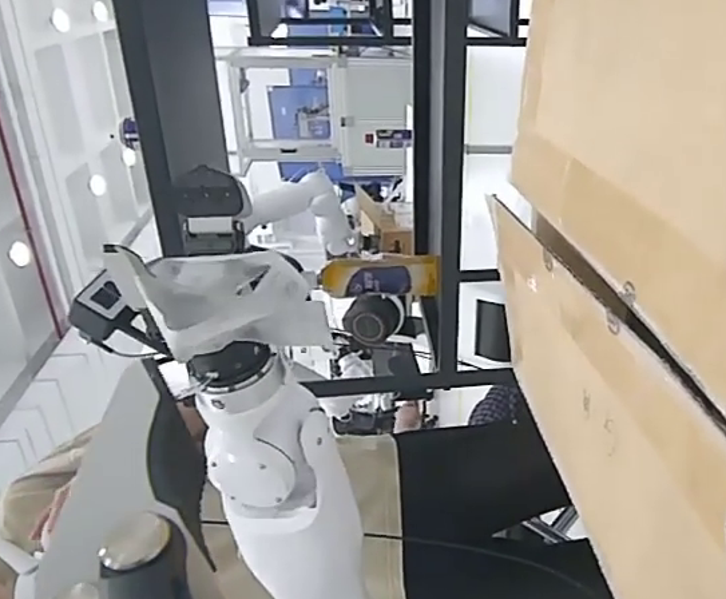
Give the depth of pixel (419, 508) relative to the camera. Answer in centimetres. Round it. Number only.
=> 93
How far back is pixel (504, 432) relative to pixel (167, 169), as seen by the camera, in centimetres? Round it. Number only.
=> 22
Of the two, pixel (435, 452) and pixel (146, 456), which one is farther back?
=> pixel (435, 452)
